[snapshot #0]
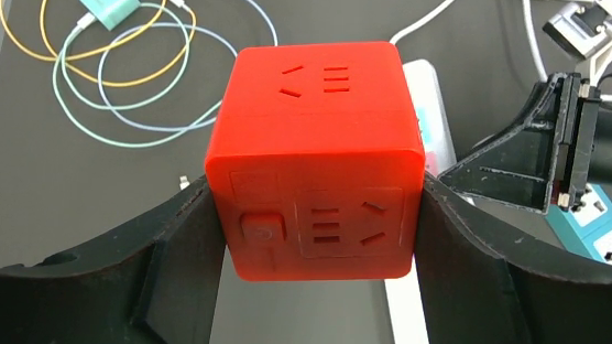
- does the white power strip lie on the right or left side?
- Right
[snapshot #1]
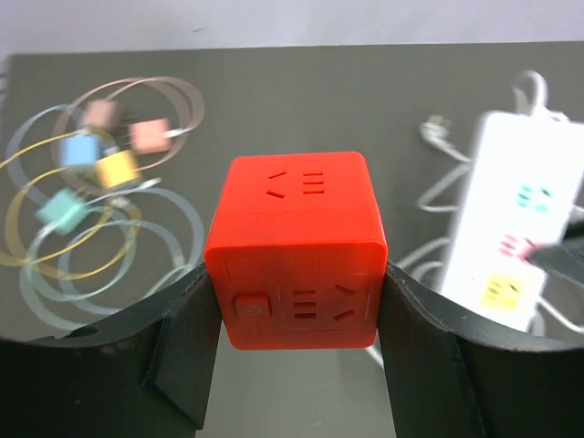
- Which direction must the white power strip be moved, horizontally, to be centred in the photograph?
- Left
